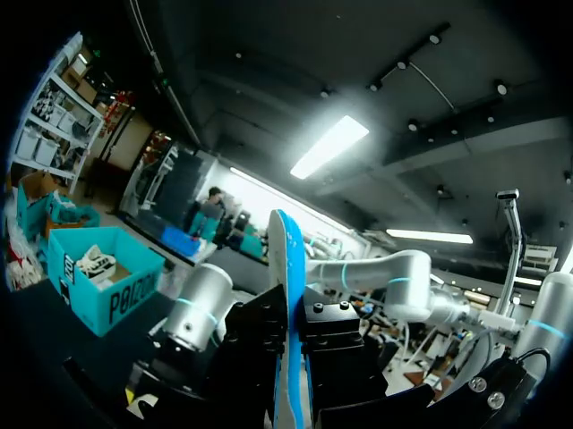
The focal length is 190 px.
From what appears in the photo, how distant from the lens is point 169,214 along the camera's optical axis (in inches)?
72.90

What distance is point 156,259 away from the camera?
602mm

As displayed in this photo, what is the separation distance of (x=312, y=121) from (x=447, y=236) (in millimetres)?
3325

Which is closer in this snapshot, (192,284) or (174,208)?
(192,284)

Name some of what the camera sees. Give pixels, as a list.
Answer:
- shoebox [98, 286]
- insole [288, 295]

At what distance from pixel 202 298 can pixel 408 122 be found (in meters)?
2.48

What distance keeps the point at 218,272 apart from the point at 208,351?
33.6 centimetres

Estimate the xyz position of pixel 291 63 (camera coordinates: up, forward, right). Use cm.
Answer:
(185.9, 169.2, -0.2)

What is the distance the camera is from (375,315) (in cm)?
192.2

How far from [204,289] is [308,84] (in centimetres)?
246.1

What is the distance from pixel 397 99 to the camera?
1522 millimetres

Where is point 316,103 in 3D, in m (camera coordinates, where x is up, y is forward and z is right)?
(1.561, 2.183, 0.334)

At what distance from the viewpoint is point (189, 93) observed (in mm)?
2684

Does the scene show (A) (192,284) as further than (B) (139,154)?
No

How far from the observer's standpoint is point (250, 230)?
11.441 ft

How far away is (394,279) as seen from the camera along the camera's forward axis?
0.42 m

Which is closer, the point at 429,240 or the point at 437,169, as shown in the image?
the point at 437,169

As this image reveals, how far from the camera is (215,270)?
0.39 meters
